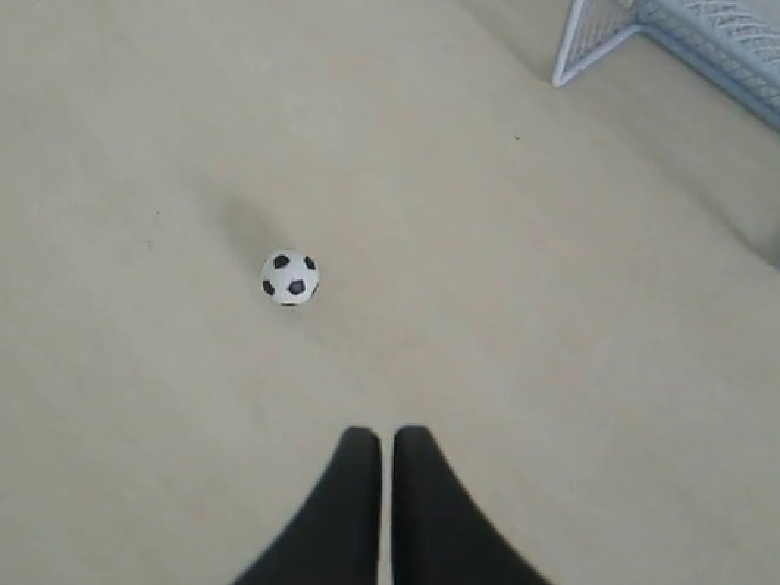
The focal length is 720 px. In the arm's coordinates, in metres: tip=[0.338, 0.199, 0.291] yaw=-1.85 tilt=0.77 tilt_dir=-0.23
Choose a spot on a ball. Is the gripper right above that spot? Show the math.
Ball: at (288, 274)
Spot straight below the gripper: (409, 566)
Gap right in the picture ≈ -0.070 m
Gap up in the picture ≈ 0.157 m
Picture right, in the arm's axes = (cos(yaw), sin(yaw)) = (cos(-1.85), sin(-1.85)) = (-0.276, -0.961)
Picture up, in the arm's axes = (-sin(yaw), cos(yaw)) = (0.961, -0.276)
Move = gap right × picture right + gap up × picture up = -0.070 × (-0.276, -0.961) + 0.157 × (0.961, -0.276) = (0.170, 0.024) m
New position = tip + move = (0.338, 0.199) + (0.170, 0.024) = (0.508, 0.223) m
Length of the move = √(0.170² + 0.024²) = 0.172 m
Lined up (within 0.02 m)? 0.172 ≥ 0.02, so no
